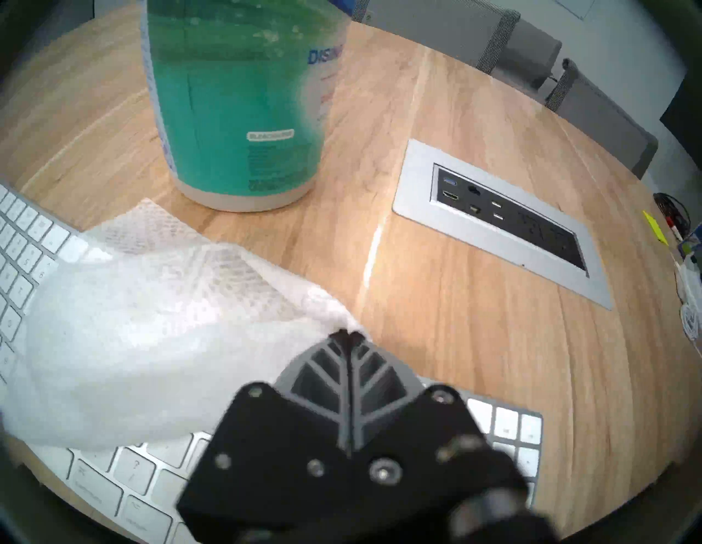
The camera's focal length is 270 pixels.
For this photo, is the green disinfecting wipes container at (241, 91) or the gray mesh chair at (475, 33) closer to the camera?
The green disinfecting wipes container.

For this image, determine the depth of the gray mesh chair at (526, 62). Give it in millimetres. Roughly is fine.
1535 mm.

